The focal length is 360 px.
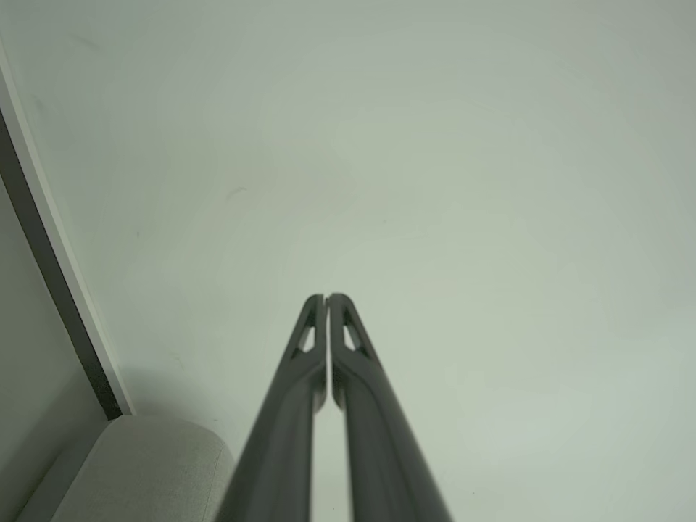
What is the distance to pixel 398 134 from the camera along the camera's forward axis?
0.540 meters

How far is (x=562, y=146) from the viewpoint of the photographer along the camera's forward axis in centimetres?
56.7

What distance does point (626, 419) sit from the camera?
862 mm

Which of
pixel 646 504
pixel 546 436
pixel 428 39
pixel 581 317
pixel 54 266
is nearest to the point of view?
pixel 428 39

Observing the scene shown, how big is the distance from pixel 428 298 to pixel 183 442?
533 mm

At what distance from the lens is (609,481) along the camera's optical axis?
0.987m

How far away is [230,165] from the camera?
53.8 centimetres

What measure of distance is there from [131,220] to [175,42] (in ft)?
0.928

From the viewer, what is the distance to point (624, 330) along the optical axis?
0.736 m

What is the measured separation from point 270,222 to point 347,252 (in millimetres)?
143

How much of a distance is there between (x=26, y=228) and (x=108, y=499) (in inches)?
18.61

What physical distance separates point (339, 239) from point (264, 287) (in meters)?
0.168

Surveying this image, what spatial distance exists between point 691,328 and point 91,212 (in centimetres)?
116.2

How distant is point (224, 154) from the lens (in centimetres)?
53.0

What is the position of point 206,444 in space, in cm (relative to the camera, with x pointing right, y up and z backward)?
(-26.7, -34.8, -63.0)

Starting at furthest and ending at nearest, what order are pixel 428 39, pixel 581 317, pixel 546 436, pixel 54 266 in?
1. pixel 546 436
2. pixel 581 317
3. pixel 54 266
4. pixel 428 39

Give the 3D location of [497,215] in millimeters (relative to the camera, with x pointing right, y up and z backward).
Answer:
(249, 75, -613)

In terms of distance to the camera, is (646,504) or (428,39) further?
(646,504)

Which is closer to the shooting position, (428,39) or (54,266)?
(428,39)

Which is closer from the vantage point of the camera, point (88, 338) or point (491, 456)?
point (88, 338)

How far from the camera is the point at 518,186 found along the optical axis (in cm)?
59.2

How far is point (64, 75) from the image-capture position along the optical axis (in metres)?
0.461

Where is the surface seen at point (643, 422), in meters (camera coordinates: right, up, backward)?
(0.719, -0.393, -0.869)
